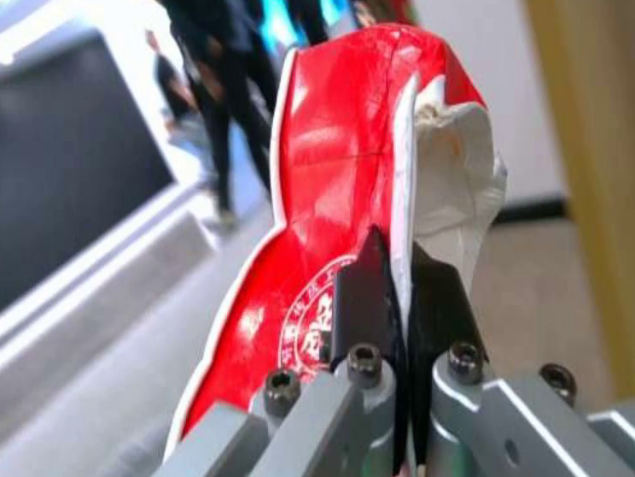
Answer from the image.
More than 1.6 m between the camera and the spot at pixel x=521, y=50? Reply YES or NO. NO.
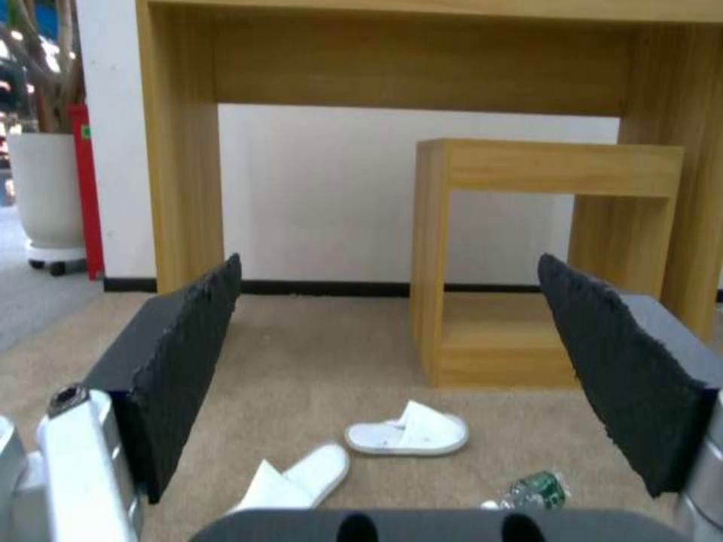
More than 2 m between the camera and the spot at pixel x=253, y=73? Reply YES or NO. NO.
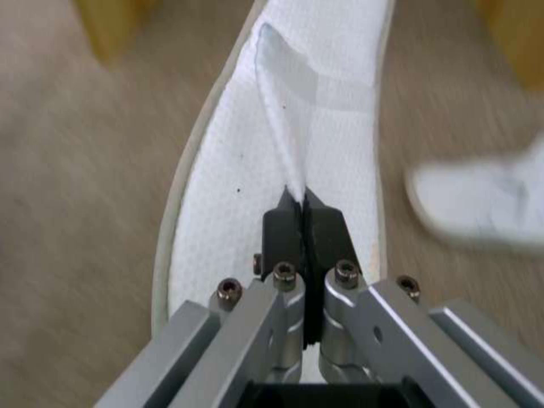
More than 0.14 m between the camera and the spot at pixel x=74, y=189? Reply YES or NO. YES.
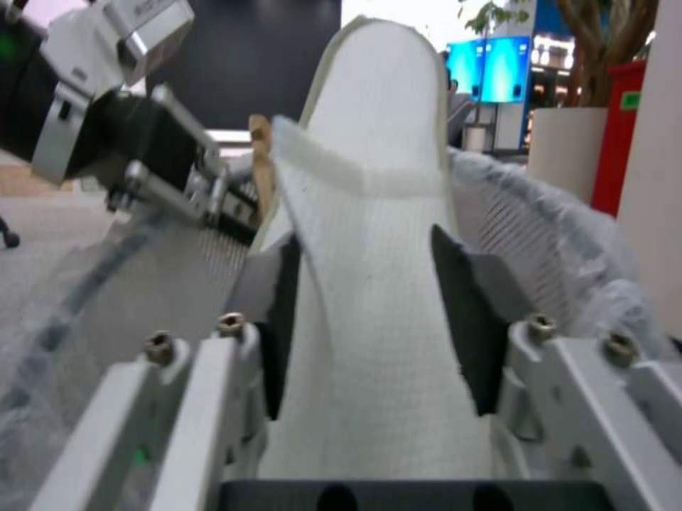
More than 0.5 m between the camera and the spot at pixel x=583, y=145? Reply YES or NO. YES.
